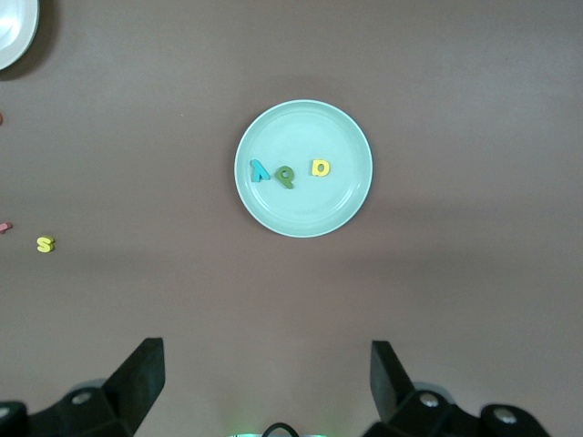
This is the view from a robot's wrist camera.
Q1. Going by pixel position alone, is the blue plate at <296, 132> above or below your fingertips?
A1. Above

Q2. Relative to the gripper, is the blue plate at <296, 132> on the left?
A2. No

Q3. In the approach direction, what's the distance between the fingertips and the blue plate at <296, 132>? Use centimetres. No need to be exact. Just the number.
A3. 37

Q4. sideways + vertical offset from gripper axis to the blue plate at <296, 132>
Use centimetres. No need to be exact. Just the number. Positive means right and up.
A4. [2, 15]

